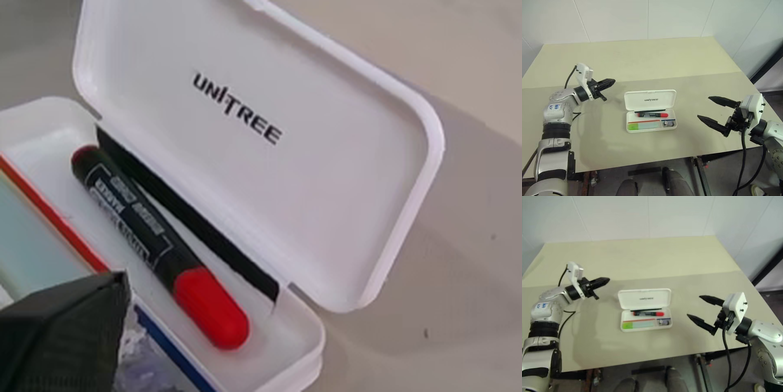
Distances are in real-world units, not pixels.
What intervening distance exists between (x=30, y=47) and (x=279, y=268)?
233 millimetres

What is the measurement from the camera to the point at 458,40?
18.63 inches

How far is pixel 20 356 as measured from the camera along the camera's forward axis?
0.232 feet

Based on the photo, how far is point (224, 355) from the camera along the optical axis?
0.245 m

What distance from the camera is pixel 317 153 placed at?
24.4 centimetres

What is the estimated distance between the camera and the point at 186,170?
0.971ft

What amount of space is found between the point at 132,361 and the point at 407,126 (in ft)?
0.381

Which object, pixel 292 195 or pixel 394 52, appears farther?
pixel 394 52

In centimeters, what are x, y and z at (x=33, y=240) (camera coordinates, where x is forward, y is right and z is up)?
(26.6, -8.6, -1.7)

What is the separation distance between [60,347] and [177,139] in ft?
0.736

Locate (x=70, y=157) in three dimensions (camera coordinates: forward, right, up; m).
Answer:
(0.325, -0.088, 0.018)

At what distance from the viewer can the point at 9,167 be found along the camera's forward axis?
0.980ft

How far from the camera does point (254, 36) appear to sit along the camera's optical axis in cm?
25.7

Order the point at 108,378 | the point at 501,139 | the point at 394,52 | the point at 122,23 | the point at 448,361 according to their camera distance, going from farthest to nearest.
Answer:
the point at 394,52 → the point at 501,139 → the point at 122,23 → the point at 448,361 → the point at 108,378

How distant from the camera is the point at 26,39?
41.6 centimetres

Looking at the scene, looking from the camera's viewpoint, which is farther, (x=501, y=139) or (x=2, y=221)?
(x=501, y=139)

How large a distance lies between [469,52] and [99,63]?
0.839ft

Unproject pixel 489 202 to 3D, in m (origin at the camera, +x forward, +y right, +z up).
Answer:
(0.331, 0.113, -0.003)

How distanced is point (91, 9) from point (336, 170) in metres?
0.148

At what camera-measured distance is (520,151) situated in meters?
0.369

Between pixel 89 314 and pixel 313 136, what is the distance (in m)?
0.166

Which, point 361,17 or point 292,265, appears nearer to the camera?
point 292,265

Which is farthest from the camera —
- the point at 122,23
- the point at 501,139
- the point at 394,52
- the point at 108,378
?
the point at 394,52
